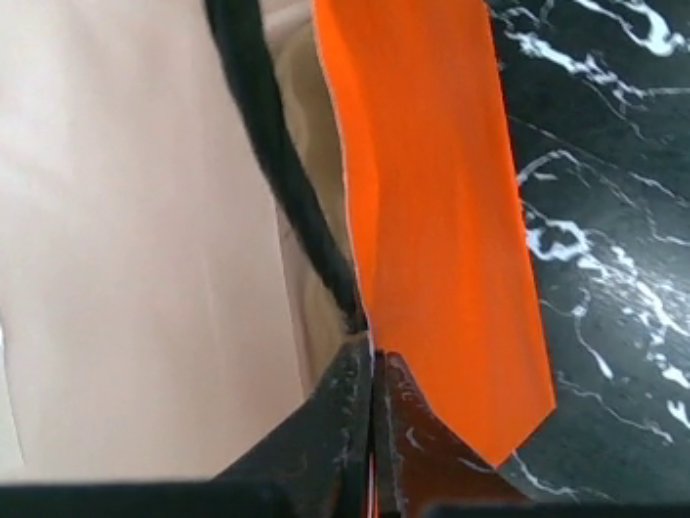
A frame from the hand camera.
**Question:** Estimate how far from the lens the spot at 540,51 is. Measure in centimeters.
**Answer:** 43.4 cm

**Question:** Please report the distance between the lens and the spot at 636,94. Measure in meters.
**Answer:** 0.416 m

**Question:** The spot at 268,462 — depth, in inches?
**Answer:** 3.5 in

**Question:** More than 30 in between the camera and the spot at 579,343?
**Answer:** nope

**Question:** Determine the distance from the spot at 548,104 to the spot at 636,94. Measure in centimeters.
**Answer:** 4.8 cm

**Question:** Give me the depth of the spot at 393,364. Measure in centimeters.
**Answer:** 13.1 cm

